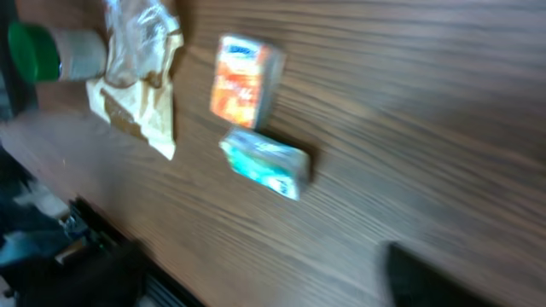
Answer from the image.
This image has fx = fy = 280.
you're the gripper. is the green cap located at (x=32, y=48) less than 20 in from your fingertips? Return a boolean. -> True
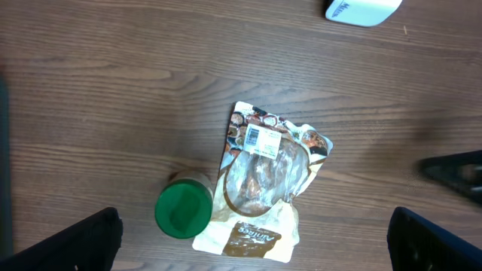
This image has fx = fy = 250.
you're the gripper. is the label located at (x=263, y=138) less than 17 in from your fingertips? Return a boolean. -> True
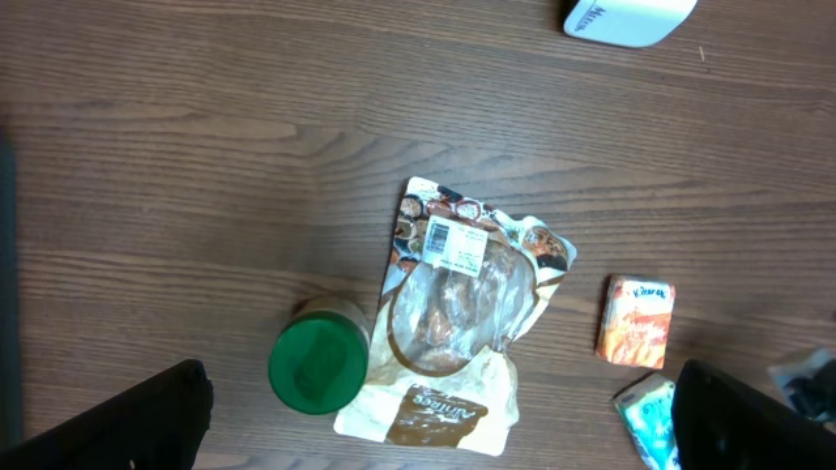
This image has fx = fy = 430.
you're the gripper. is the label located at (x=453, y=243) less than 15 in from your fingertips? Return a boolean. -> True
